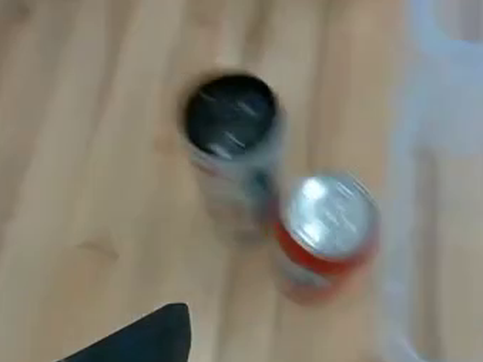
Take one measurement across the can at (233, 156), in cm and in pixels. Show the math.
Actual size ≈ 4.8 cm
Edges: (190, 156), (279, 156)
Apparent size = 279 − 190 = 89 px
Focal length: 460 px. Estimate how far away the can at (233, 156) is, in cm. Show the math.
Distance = focal length × actual size / apparent size = 460 × 4.8 / 89 = 24.8 cm
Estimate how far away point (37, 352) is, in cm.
34.5
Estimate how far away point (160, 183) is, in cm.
39.4
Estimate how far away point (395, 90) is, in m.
0.442
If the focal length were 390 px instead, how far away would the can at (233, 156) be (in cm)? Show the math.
Distance = focal length × actual size / apparent size = 390 × 4.8 / 89 = 21.0 cm
